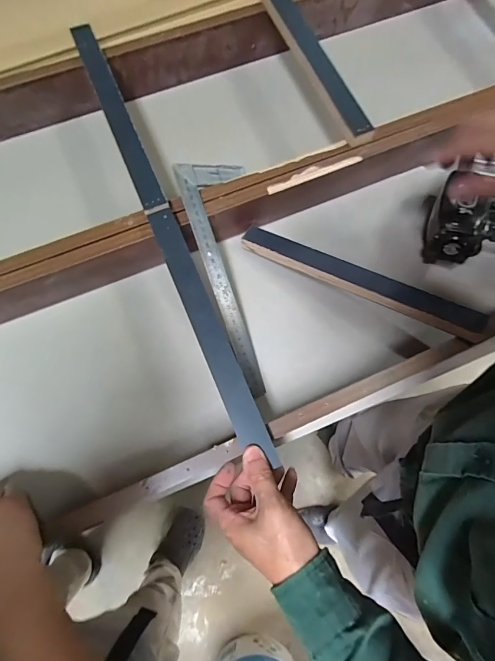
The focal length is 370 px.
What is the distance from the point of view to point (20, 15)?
1.889 ft

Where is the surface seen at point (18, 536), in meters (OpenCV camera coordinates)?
(-0.216, 0.193, 0.348)

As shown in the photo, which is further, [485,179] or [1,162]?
[1,162]

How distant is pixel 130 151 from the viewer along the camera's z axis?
45.5 cm

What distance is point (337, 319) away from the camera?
1.699 feet

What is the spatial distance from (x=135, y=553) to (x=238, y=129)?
1.178m

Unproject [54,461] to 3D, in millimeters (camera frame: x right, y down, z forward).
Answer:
(-242, 163, 463)

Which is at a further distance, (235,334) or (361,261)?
(361,261)

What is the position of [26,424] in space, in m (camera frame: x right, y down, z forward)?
(-0.283, 0.120, 0.474)

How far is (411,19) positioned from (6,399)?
2.897ft

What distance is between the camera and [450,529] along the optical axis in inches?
12.24

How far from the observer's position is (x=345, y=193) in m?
0.549

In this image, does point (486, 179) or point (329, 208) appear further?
point (329, 208)

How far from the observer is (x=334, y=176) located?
492 millimetres

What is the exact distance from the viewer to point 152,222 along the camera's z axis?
1.421ft

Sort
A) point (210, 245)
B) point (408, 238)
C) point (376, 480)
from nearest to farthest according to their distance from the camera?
point (210, 245), point (408, 238), point (376, 480)

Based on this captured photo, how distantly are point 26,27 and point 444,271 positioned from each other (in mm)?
739

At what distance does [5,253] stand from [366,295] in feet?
1.933

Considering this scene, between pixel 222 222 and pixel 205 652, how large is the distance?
47.82 inches

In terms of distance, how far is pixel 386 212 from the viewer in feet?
1.811

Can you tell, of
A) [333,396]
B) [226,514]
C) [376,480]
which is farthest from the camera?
[376,480]

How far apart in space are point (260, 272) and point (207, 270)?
0.359 feet

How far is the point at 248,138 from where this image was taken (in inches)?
23.98
